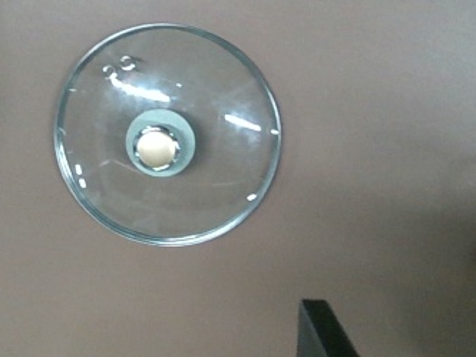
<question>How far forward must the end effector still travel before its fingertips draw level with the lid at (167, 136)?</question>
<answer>About 37.5 cm</answer>
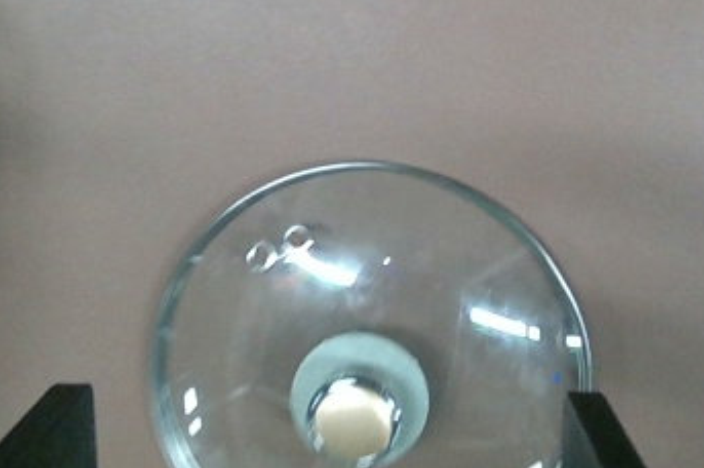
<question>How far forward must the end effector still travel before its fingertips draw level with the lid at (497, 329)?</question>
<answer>About 25.9 cm</answer>
